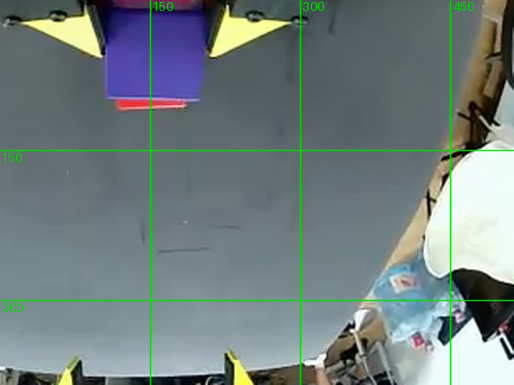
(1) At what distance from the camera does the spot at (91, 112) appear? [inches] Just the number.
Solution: 10.2
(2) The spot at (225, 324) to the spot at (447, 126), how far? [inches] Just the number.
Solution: 15.9
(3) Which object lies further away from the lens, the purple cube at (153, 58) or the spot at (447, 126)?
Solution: spot at (447, 126)
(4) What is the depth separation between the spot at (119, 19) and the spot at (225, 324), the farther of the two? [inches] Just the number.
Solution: 16.5
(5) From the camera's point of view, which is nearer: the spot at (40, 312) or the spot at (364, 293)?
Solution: spot at (40, 312)
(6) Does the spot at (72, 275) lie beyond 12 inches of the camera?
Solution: Yes
